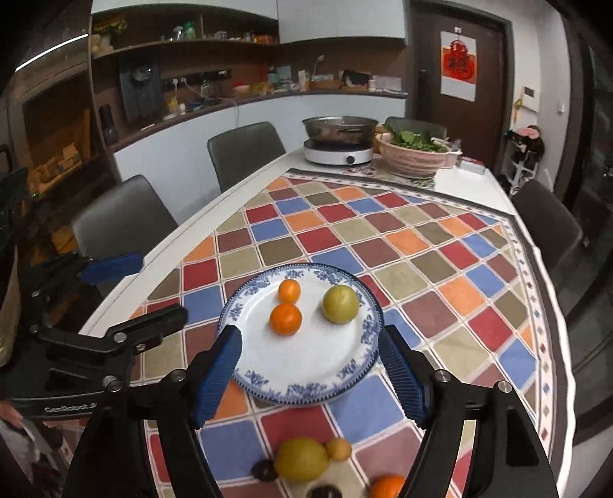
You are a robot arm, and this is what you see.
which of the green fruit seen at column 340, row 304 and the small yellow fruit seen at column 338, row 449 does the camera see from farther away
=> green fruit
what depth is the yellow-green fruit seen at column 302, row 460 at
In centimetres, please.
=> 15.0
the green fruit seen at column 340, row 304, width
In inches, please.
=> 1.9
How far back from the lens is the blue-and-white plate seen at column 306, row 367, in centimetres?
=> 25.8
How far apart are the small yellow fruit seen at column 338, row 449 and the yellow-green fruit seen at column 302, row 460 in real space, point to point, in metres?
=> 0.040
